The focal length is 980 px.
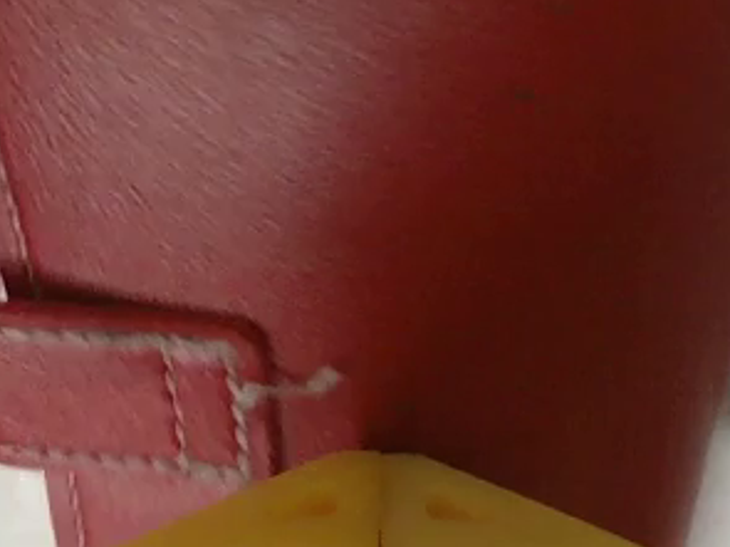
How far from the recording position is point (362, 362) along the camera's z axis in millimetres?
87

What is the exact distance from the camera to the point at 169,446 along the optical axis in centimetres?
9.7

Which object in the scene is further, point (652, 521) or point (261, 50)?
point (652, 521)

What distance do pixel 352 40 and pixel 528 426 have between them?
0.039 metres

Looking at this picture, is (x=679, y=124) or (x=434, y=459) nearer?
(x=679, y=124)

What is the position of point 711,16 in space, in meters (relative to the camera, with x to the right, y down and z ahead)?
(0.024, -0.018, 0.066)

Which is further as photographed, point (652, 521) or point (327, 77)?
point (652, 521)

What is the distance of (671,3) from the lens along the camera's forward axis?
0.065 metres

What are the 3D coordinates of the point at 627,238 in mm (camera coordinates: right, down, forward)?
(21, -3, 77)

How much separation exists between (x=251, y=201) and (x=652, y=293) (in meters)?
0.034

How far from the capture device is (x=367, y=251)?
81mm

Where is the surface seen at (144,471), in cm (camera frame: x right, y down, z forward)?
(-2.2, 1.9, 9.9)

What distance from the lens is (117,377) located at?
0.093 metres

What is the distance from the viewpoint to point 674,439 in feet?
0.297

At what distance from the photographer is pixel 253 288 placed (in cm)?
8.5

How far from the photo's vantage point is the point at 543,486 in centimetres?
9.3

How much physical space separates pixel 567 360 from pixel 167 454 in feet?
0.132

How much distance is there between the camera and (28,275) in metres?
0.091
